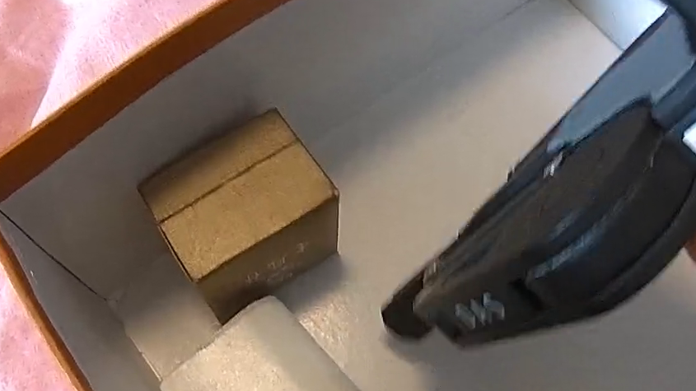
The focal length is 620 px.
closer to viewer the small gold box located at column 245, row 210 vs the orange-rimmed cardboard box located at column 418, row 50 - the small gold box
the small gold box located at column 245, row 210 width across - 6cm
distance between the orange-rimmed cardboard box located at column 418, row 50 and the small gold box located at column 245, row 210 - 12cm
